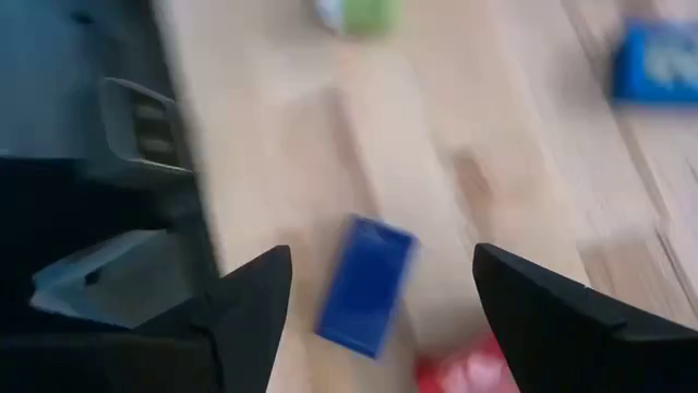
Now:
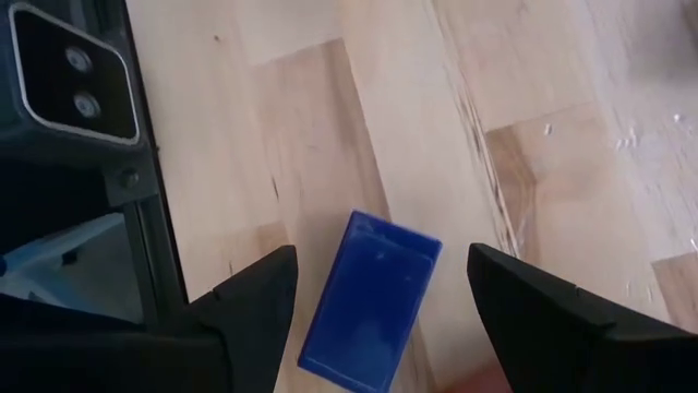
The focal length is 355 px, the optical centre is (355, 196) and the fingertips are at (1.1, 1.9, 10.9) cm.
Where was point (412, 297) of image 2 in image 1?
[395, 279]
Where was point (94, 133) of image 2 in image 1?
[168, 166]
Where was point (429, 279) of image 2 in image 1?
[409, 265]
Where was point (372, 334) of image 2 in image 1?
[369, 308]
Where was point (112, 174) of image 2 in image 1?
[173, 195]
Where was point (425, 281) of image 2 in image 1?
[406, 267]
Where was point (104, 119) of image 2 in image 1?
[173, 156]
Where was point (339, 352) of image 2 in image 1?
[347, 322]
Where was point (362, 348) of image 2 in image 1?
[364, 319]
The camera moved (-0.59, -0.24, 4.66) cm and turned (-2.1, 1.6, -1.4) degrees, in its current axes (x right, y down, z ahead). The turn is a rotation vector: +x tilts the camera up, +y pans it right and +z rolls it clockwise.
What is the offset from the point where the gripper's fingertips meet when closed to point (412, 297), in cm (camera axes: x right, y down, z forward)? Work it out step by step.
Same point in image 1: (395, 279)
Lens distortion: small
Without the rotation = (395, 279) rotated by (2.1, -1.6, 1.4) degrees = (383, 266)
Shift in y = 266 - 297 = -31 px
Pixels from centre = 266 - 196 = 70 px
Depth = (focal length × move down - pixels from centre × move ahead) / shift = (355 × (-0.24) - 70 × 4.66) / (-31) = (-85.2 - 326.2) / (-31) = -411.4 / (-31) = 13.3 cm
Right of the camera = (x - centre x) × depth / focal length = (412 - 355) × 13.3 / 355 = 2.1 cm
Down from the camera = (y - centre y) × depth / focal length = (297 - 196) × 13.3 / 355 = 3.8 cm
Offset = (right, down, depth) - fingertips = (2.1, 3.8, 13.3) - (1.1, 1.9, 10.9) = (1.0, 1.9, 2.4) cm
Would the fingertips close on that exact spot? no
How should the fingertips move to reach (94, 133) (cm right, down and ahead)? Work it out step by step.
Same point in image 1: (168, 166)
Lens distortion: small
Without the rotation = (168, 166) rotated by (2.1, -1.6, 1.4) degrees = (155, 148)
Shift in x = 155 - 94 = 61 px
Pixels from centre = 155 - 355 = -200 px
Depth = (focal length × move right - pixels from centre × move ahead) / shift = (355 × (-0.59) - (-200) × 4.66) / 61 = (-209.45 - (-932)) / 61 = 722.55 / 61 = 11.8 cm
Right of the camera ≈ -8.8 cm
Down from the camera ≈ -2.1 cm
Offset = (right, down, depth) - fingertips = (-8.8, -2.1, 11.8) - (1.1, 1.9, 10.9) = (-9.9, -4.0, 0.9) cm
Would the fingertips close on that exact spot? no
